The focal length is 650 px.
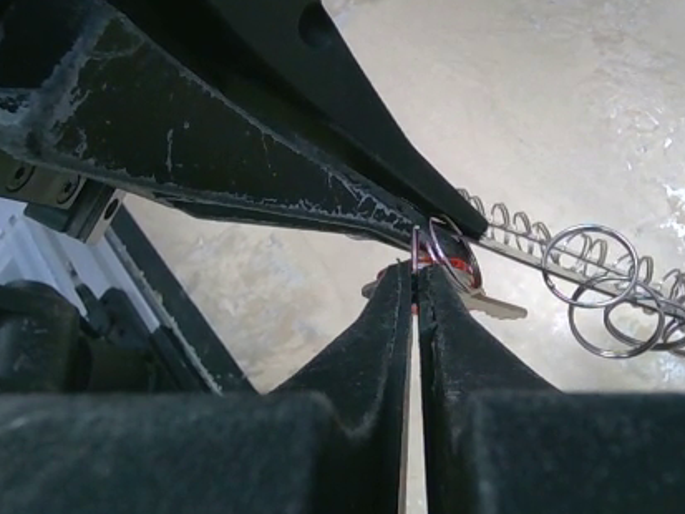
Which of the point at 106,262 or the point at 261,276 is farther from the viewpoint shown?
the point at 106,262

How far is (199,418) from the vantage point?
1.41 inches

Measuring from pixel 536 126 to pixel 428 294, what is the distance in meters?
0.33

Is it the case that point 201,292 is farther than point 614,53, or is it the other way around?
point 201,292

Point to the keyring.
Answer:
(626,295)

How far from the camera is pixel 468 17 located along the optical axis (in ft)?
1.57

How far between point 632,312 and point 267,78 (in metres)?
0.29

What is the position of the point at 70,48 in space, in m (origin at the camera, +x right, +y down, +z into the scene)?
(-0.033, -0.026, 0.083)

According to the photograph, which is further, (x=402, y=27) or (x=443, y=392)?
(x=402, y=27)

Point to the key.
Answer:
[490,304]

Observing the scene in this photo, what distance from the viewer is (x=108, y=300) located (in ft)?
1.90

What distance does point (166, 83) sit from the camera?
9.7 cm

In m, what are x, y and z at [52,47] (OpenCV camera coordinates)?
(-0.035, -0.026, 0.082)

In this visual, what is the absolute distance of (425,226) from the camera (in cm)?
15.7

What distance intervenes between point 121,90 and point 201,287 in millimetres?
457

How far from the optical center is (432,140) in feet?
1.51

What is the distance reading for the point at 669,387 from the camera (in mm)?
321

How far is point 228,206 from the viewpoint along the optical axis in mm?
128
